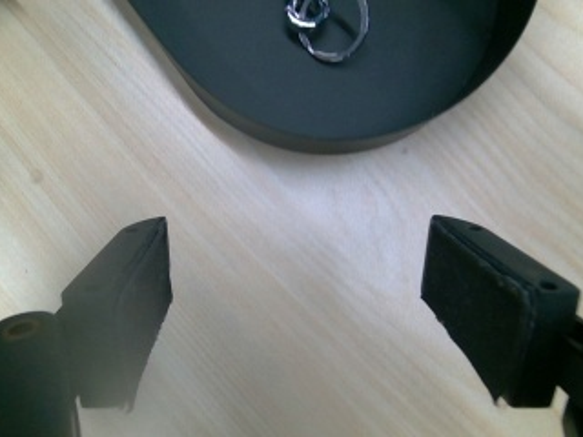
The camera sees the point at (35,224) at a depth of seventeen centimetres.
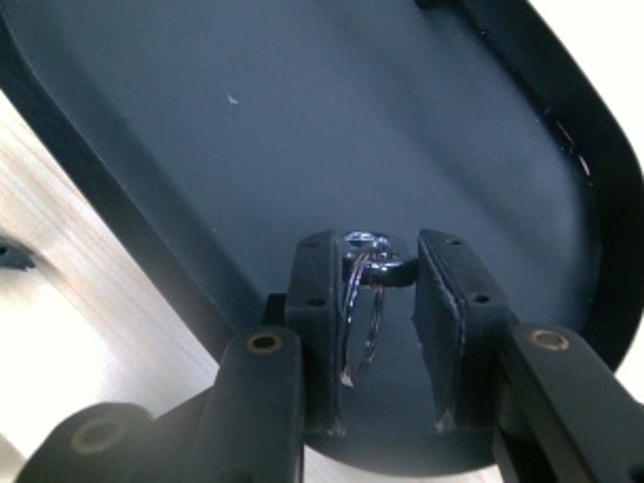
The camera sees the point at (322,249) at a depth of ten centimetres.
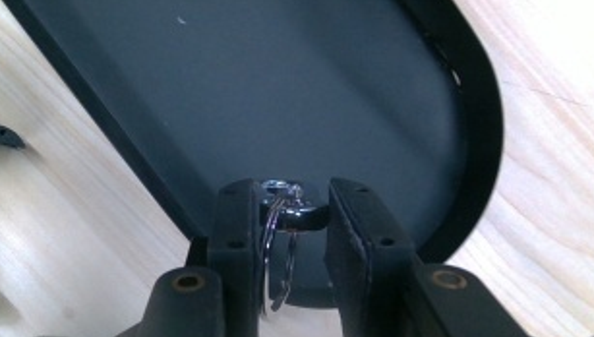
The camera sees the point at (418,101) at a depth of twenty-two centimetres.
